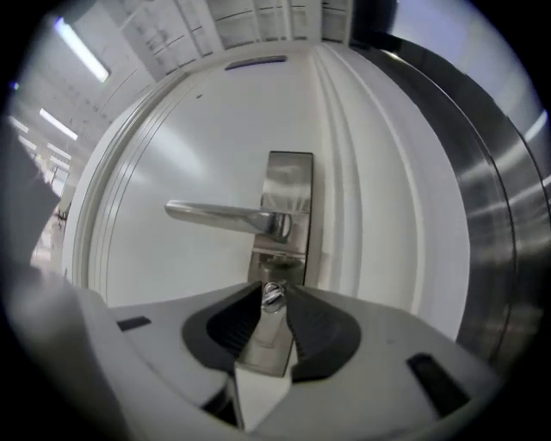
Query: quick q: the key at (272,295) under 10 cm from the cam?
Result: no
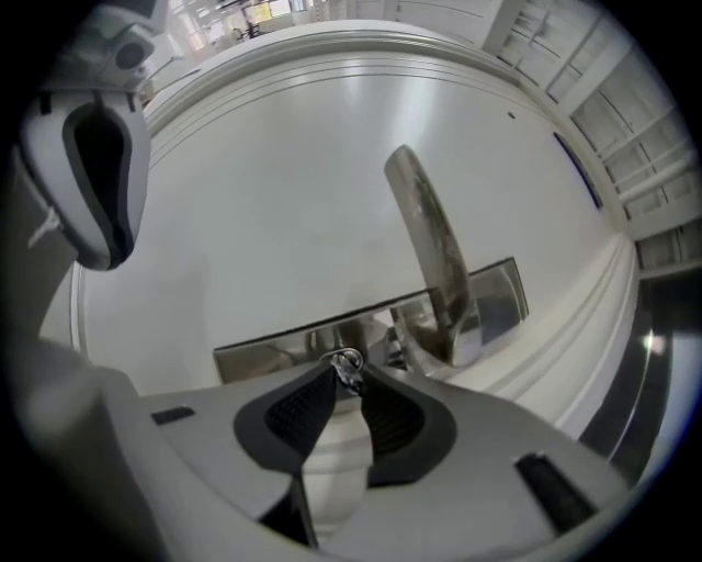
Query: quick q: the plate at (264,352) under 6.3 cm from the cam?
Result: no
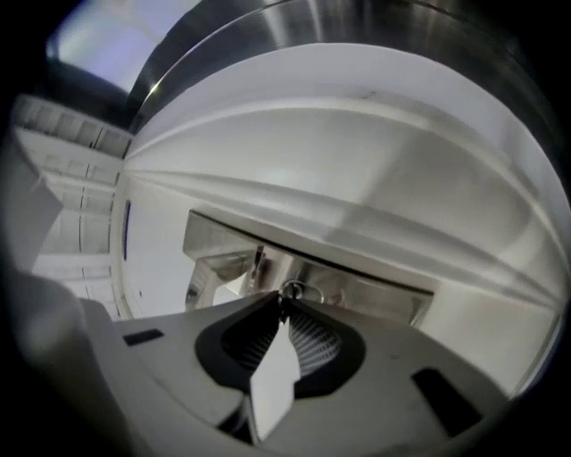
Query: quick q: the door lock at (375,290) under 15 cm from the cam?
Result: yes
